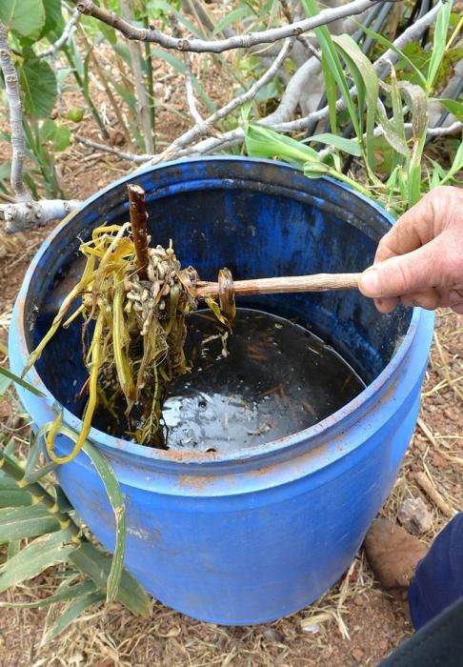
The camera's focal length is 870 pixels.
The estimated width of the bucket rim is 33.6 cm.
Side to side, the width of the wooden stick at <285, 285> is about 1.3 cm.
The distance between the lens and the green leaf at <117, 514> is 75.2 cm.
The depth at the bucket rim is 73.1 cm.
